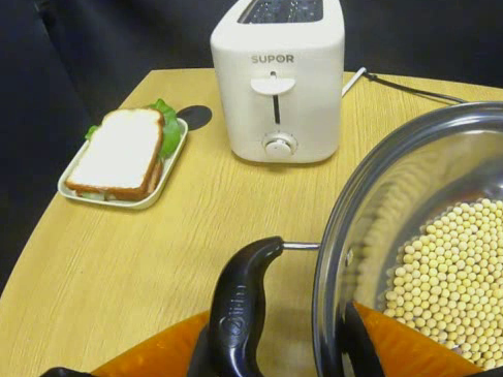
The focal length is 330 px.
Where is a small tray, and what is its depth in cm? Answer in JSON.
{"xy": [144, 203], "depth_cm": 30.1}
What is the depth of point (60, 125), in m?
0.552
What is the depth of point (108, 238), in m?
0.285
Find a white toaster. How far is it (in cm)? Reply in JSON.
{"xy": [277, 38], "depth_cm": 25.3}
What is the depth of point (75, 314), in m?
0.224
